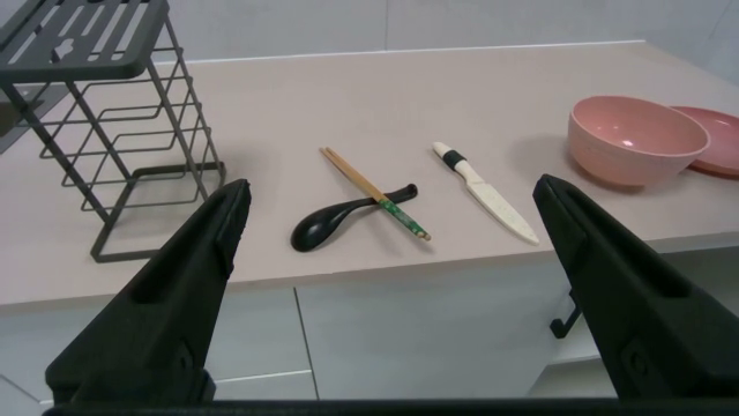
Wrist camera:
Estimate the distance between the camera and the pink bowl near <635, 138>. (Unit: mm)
The camera sees the pink bowl near <635, 138> at a depth of 512mm.

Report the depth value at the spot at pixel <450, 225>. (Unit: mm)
The spot at pixel <450, 225> has a depth from the camera of 428mm.

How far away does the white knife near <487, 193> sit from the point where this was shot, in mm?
From the viewpoint of this photo, the white knife near <487, 193> is 455mm away.

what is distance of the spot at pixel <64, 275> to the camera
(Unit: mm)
The estimated depth of the spot at pixel <64, 275> from the camera is 384mm.

